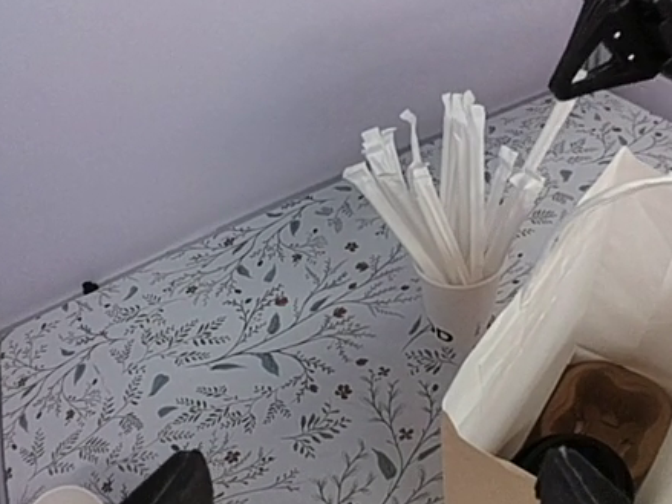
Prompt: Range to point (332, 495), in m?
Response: About 0.431 m

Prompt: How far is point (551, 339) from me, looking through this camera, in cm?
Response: About 31.7 cm

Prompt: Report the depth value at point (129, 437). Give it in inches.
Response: About 19.8 in

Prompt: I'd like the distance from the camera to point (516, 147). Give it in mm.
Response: About 766 mm

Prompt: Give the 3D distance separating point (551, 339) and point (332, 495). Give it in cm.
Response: About 24.3 cm

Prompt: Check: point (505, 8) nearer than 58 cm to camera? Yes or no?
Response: No

